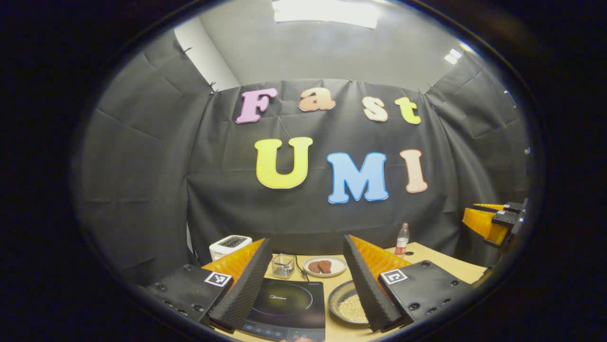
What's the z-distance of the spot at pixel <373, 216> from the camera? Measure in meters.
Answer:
0.827
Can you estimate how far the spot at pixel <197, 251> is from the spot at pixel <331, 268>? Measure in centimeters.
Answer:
96.7
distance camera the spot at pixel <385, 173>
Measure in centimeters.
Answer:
87.3
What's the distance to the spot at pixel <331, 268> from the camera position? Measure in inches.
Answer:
24.3
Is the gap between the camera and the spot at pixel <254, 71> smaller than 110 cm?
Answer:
nope
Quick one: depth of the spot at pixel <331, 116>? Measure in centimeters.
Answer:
97.0
